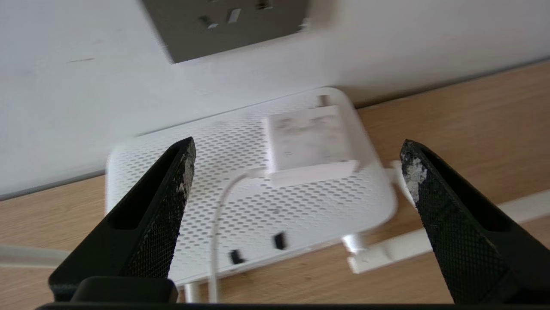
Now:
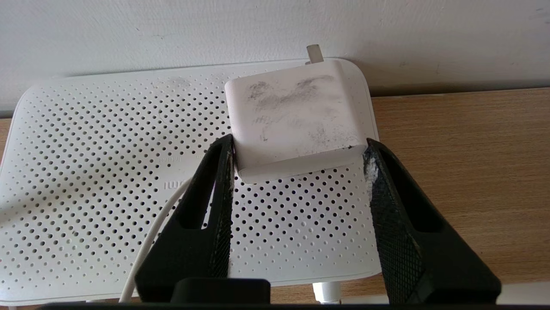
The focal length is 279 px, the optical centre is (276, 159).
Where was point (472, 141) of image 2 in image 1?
[432, 125]
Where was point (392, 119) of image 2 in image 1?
[373, 122]
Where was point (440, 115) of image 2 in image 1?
[405, 112]
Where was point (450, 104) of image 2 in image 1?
[411, 103]
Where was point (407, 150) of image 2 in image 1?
[388, 140]
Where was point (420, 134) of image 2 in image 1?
[395, 127]
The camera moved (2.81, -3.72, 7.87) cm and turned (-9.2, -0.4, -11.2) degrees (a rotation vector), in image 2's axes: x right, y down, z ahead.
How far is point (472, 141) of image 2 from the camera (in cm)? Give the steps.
In image 1: (432, 125)
Lens distortion: small
With the camera's turn undone = (432, 125) rotated by (9.2, 0.4, 11.2) degrees = (447, 111)
Parallax in y = 111 - 141 = -30 px
Pixels from centre = 111 - 159 = -48 px
Depth = (focal length * move down - pixels from centre * move ahead) / parallax = (279 * (-3.72) - (-48) * 7.87) / (-30) = (-1037.88 - (-377.76)) / (-30) = -660.12 / (-30) = 22.0 cm
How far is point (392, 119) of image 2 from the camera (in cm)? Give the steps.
In image 1: (373, 122)
Lens distortion: small
With the camera's turn undone = (373, 122) rotated by (9.2, 0.4, 11.2) degrees = (388, 96)
Parallax in y = 96 - 119 = -23 px
Pixels from centre = 96 - 159 = -63 px
Depth = (focal length * move down - pixels from centre * move ahead) / parallax = (279 * (-3.72) - (-63) * 7.87) / (-23) = (-1037.88 - (-495.81)) / (-23) = -542.07 / (-23) = 23.6 cm
